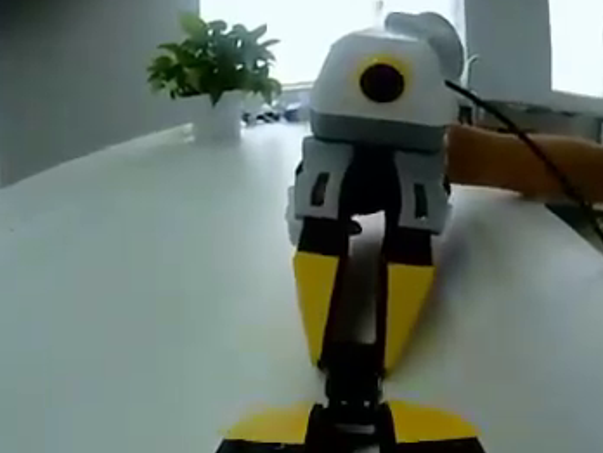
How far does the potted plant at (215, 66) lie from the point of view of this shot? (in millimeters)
864
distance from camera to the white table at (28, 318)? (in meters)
0.196
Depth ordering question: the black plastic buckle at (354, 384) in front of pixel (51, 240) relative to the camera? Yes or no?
Yes.
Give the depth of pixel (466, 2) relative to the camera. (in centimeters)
187.7
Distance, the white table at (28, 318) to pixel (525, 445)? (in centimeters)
28.8
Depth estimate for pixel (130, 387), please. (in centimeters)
14.4
